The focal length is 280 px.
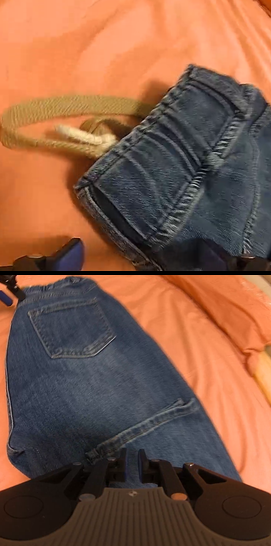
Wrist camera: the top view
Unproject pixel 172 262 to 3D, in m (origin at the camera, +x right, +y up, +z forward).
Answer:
(0.021, -0.070, 0.142)

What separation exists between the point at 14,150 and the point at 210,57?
24.5cm

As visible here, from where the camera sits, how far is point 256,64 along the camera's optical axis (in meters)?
0.363

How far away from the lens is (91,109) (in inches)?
7.71

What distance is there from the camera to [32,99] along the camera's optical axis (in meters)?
0.179

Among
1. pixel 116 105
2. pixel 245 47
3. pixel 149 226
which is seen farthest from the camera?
pixel 245 47

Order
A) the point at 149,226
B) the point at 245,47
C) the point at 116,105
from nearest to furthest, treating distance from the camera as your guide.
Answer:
1. the point at 149,226
2. the point at 116,105
3. the point at 245,47

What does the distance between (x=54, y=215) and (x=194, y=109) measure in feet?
0.371

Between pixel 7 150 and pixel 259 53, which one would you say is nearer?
pixel 7 150

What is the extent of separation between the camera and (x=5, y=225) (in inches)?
5.27

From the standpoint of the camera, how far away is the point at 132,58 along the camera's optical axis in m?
0.247

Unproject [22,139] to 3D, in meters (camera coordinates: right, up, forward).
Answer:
(-0.069, -0.001, 0.161)

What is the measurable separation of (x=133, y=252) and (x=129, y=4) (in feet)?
0.866

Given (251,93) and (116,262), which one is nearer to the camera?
(116,262)

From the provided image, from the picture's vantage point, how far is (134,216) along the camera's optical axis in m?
0.144

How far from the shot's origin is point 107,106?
20.3 centimetres

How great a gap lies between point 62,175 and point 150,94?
0.350 ft

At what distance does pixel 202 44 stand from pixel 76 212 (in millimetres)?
253

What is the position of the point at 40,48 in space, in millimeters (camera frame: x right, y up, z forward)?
(-75, 70, 204)

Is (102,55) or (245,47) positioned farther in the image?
(245,47)

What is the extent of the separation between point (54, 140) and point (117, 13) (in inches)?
6.72

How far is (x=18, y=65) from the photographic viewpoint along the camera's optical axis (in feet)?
0.613

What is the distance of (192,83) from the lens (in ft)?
0.649
